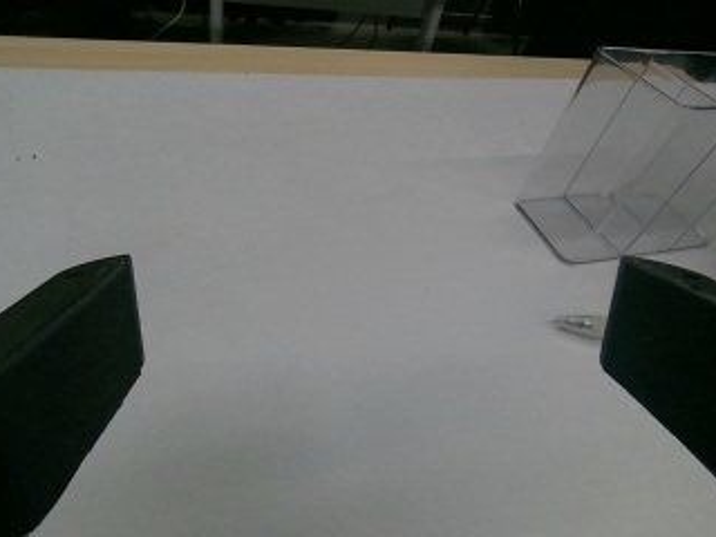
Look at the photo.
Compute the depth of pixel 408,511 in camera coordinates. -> 17.2 centimeters.
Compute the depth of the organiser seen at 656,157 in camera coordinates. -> 23.7 centimeters.
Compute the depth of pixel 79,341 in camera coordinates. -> 6.9 centimeters.
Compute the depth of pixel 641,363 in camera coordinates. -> 8.7 centimeters.
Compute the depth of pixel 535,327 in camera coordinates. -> 24.7 centimeters.
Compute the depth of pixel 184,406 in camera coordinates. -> 18.1 centimeters.
